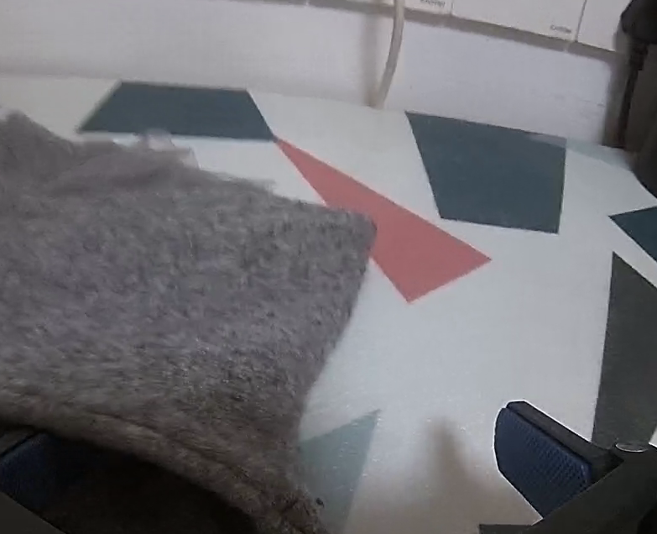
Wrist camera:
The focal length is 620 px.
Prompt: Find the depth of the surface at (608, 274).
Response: Roughly 10.8 in.

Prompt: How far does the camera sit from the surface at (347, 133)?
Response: Roughly 13.6 in.

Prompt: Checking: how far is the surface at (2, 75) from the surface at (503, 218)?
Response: Roughly 12.7 in.

